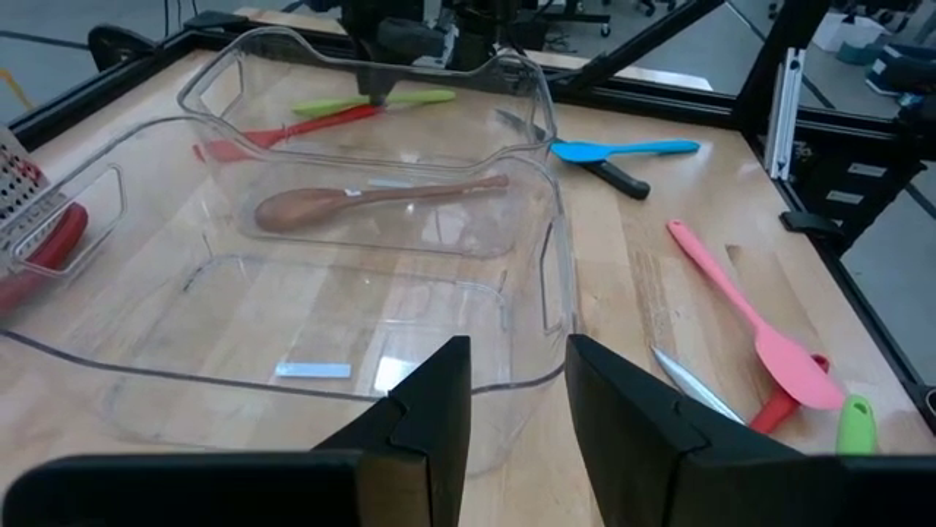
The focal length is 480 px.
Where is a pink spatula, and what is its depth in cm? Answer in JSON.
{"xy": [800, 378], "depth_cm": 30.1}
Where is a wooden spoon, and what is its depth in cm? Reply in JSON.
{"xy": [297, 207], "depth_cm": 40.2}
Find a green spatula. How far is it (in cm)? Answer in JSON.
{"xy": [433, 97], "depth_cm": 57.8}
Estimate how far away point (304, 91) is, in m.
0.561
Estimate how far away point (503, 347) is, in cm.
31.7
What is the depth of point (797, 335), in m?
0.353
